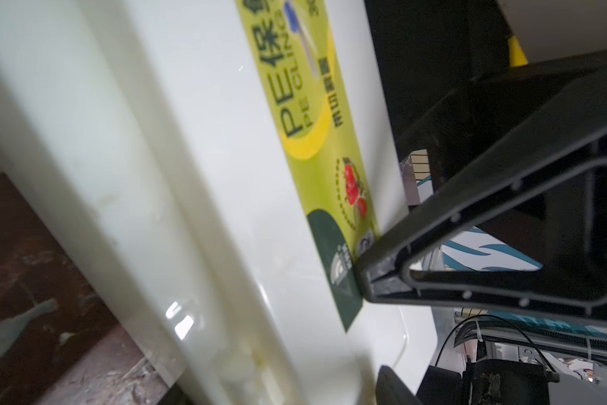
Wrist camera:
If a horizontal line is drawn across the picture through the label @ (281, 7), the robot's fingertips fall below it.
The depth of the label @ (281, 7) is 6 cm.
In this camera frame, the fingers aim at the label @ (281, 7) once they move up.
